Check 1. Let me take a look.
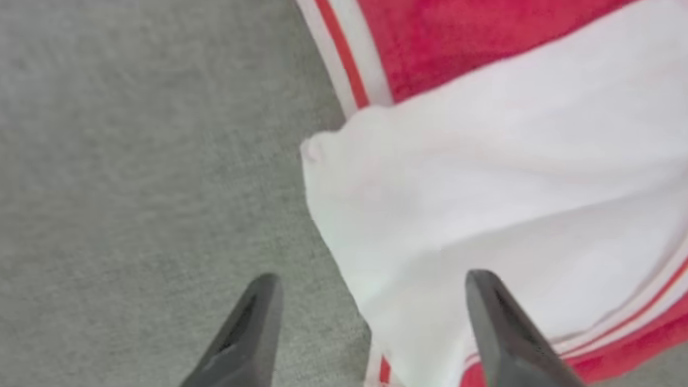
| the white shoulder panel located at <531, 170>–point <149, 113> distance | 121 mm |
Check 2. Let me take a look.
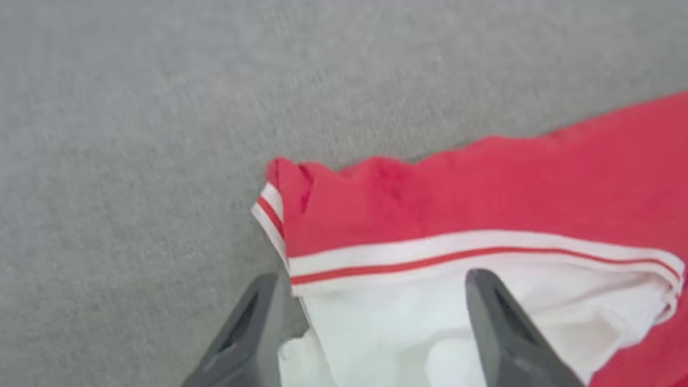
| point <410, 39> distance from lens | 261 mm |
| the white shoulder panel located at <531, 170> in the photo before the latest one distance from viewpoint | 139 mm |
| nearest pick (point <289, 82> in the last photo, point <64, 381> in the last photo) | point <64, 381> in the last photo |
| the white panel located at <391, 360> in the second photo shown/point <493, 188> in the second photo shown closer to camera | the white panel located at <391, 360> in the second photo shown |
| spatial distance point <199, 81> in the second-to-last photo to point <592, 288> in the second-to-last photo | 141 mm |
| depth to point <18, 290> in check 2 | 225 mm |
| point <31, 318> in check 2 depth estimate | 220 mm |
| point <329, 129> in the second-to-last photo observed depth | 147 mm |
